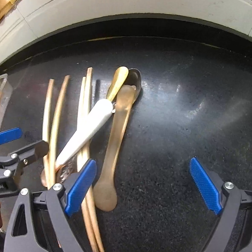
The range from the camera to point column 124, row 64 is 17.1 cm.
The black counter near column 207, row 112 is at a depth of 13.0 cm.
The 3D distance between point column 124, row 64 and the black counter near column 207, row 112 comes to 12.7 cm.
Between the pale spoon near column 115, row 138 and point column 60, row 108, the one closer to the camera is the pale spoon near column 115, row 138.
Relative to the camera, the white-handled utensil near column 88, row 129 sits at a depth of 11.8 cm.
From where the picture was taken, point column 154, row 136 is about 13.6 cm away.
